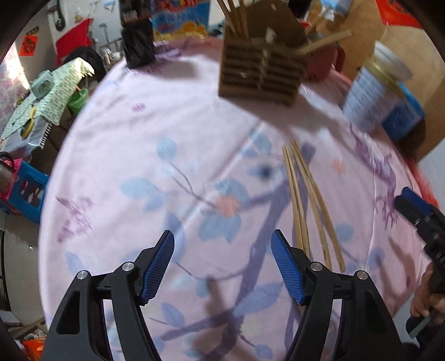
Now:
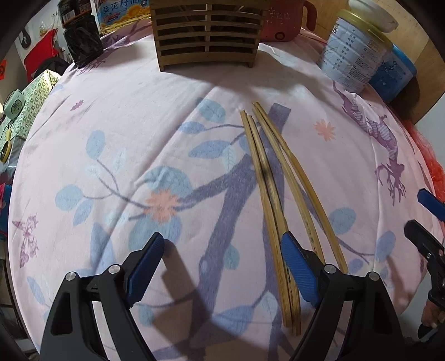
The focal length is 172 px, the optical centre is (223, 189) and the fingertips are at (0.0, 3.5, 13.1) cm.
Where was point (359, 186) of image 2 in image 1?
[359, 211]
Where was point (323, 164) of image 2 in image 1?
[335, 192]
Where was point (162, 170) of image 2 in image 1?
[228, 181]
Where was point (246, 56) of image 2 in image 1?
[287, 98]
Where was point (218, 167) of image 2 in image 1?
[266, 185]
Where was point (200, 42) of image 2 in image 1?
[254, 81]
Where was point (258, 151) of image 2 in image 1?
[293, 177]
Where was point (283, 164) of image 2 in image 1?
[308, 189]
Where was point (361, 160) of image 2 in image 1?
[363, 192]
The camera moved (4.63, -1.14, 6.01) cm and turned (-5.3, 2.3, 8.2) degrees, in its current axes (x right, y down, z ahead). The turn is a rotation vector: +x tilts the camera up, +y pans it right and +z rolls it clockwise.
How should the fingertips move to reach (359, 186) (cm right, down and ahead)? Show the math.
In image 1: (359, 211)
Lens distortion: too large to triangulate
Depth: about 15.4 cm
Right of the camera: about 16.0 cm
Down from the camera: about -0.3 cm
From the fingertips = (right, down, depth) - fingertips = (16.0, -0.3, 15.4) - (0.0, 3.5, 13.1) = (16.0, -3.8, 2.3) cm
Would closing now pinch that exact spot? no
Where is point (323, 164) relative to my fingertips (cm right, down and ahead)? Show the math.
In image 1: (335, 192)
Lens distortion: too large to triangulate
Depth: about 15.8 cm
Right of the camera: about 10.6 cm
Down from the camera: about -2.6 cm
From the fingertips = (right, down, depth) - fingertips = (10.6, -2.6, 15.8) - (0.0, 3.5, 13.1) = (10.6, -6.1, 2.7) cm
Would closing now pinch that exact spot? no
